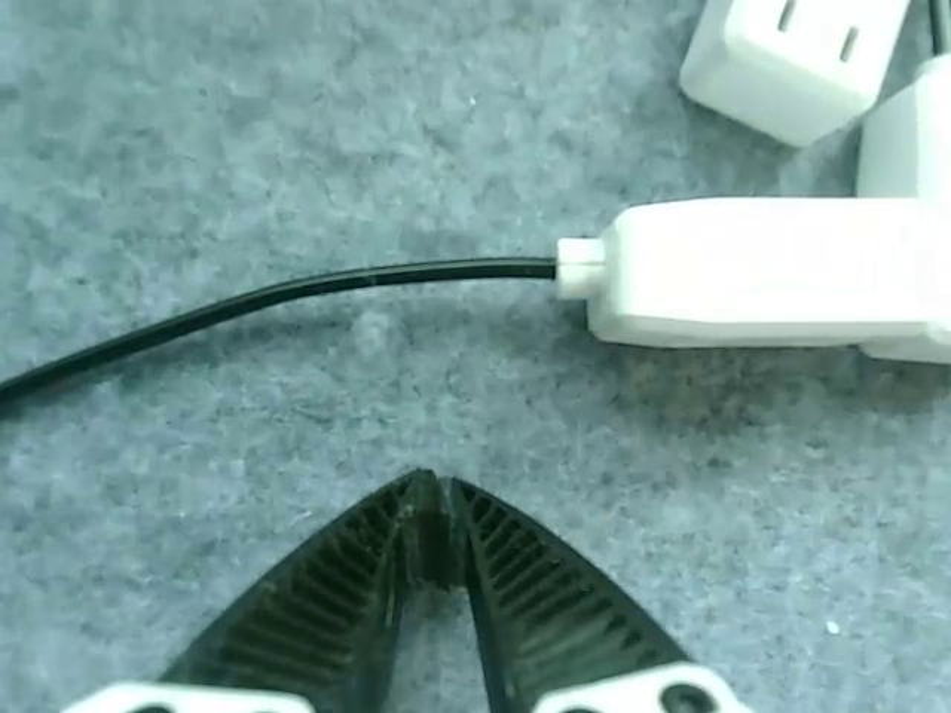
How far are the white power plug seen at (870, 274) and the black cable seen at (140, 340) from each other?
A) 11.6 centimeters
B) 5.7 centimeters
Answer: A) 11.6 centimeters
